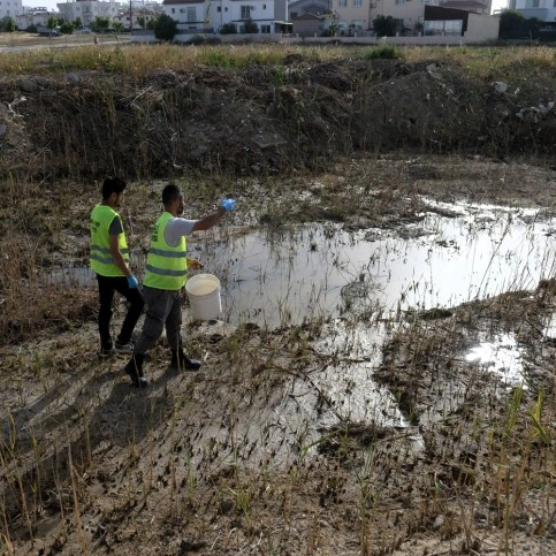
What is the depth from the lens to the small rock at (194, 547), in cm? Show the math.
Opposite edges: (179, 547), (205, 547)
Actual size across the line of sight ≈ 13.7 cm
Size in pixels = 205 - 179 = 26 px
Focal length ≈ 590 px
Distance from the camera = focal length × actual size / size in pixels = 590 × 13.7 / 26 = 310.9 cm
